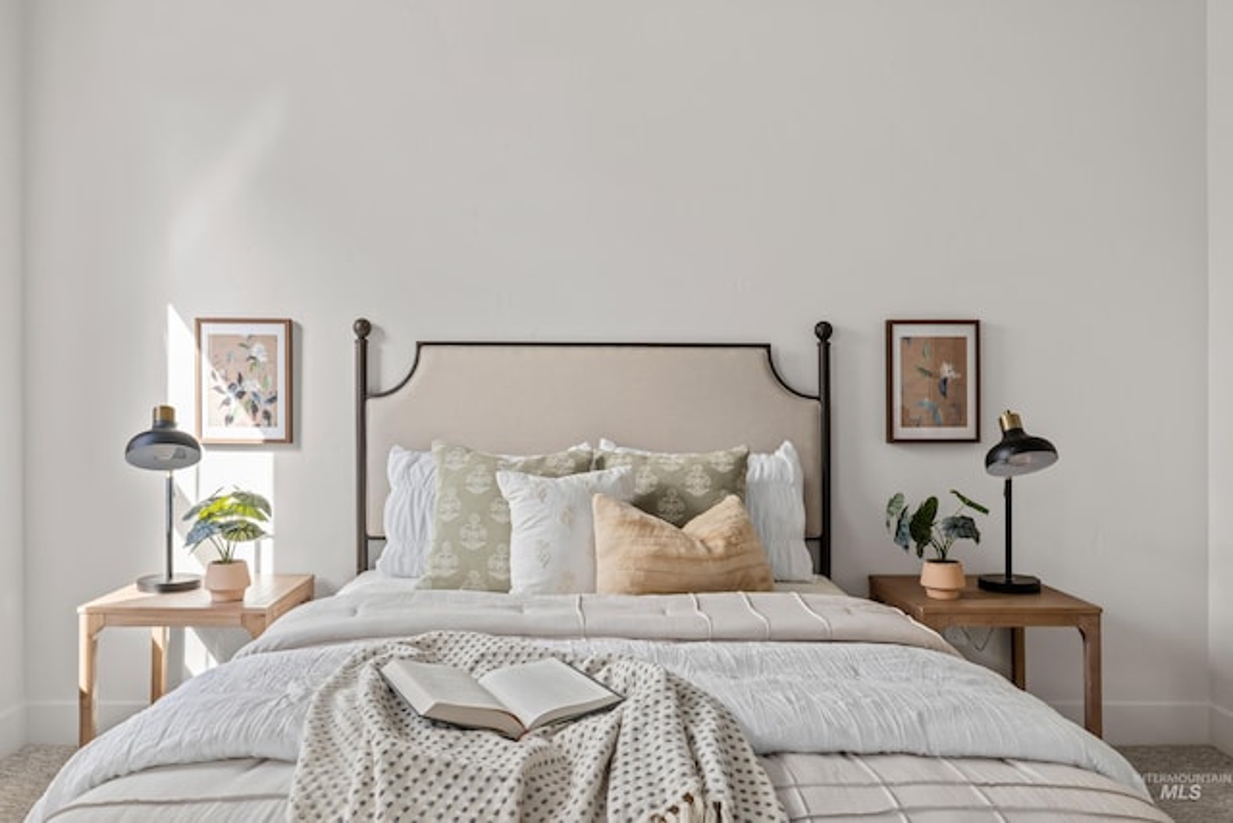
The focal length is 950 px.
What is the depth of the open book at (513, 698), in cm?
147.5
